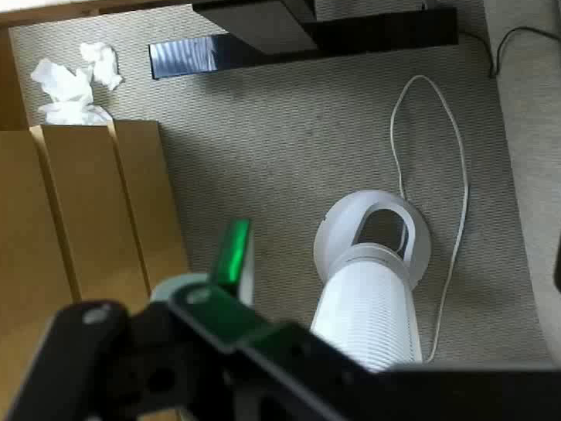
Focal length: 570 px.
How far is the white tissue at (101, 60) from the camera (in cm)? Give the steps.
Actual span ≈ 11.2 cm
Edges: (92, 43), (116, 86)
Span in pixels = √((116 - 92)² + (86 - 43)²) = 49 px
Distance from the camera = focal length × actual span / span in pixels = 570 × 11.2 / 49 = 130.3 cm
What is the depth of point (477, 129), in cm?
118.4
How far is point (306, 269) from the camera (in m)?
1.296
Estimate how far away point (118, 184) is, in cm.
101.9
